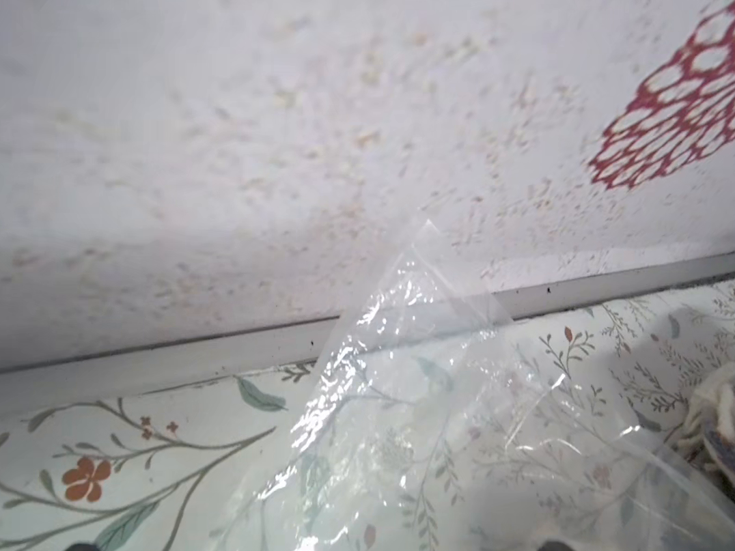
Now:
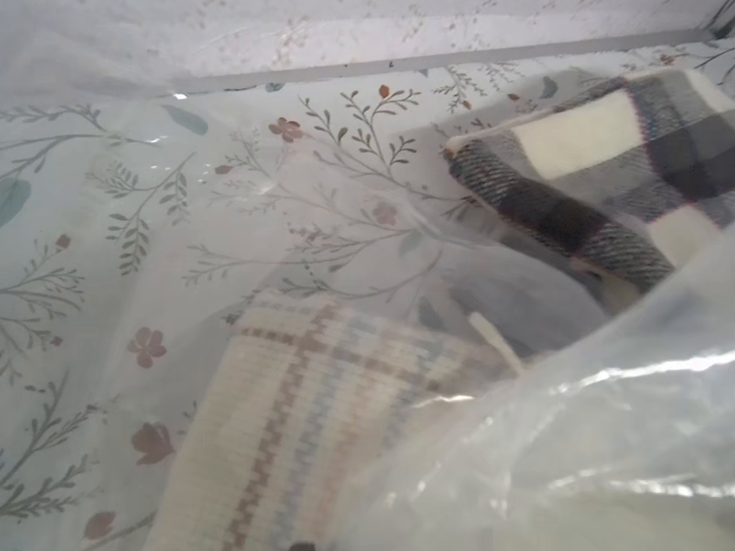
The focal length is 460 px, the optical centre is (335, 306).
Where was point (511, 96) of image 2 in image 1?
[653, 337]
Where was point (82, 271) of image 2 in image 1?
out of view
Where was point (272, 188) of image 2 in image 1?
[516, 452]
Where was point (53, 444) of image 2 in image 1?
out of view
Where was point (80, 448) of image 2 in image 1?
out of view
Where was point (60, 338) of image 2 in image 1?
out of view
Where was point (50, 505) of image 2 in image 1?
out of view
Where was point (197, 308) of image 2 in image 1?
out of view
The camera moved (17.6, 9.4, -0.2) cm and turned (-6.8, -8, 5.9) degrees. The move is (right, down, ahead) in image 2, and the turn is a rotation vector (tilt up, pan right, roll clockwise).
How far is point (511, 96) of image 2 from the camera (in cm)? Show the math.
Match in image 1: (653, 337)
Lens distortion: small, but non-square pixels can throw off triangulation
Depth: about 33.2 cm
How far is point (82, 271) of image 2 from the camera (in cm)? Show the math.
Match in image 1: out of view, so can't triangulate
Depth: about 20.5 cm
